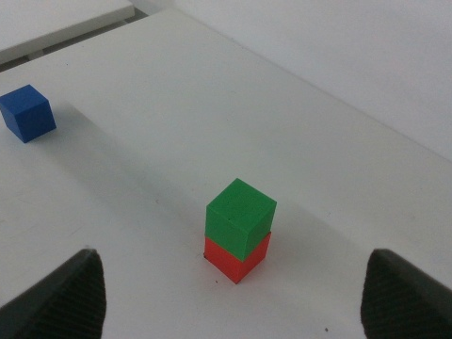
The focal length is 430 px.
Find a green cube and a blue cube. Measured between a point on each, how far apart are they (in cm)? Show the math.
Green cube: pixel (240, 211), depth ~ 41.1 cm
Blue cube: pixel (24, 106), depth ~ 58.6 cm
Gap across the image ~ 31.0 cm
Depth gap = 58.6 - 41.1 = 17.5 cm
Total distance = sqrt(gap across the image**2 + depth gap**2) = sqrt(31.0**2 + 17.5**2) = 35.6 cm
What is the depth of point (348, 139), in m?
0.643
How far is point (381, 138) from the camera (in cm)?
64.9
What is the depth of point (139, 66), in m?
0.738
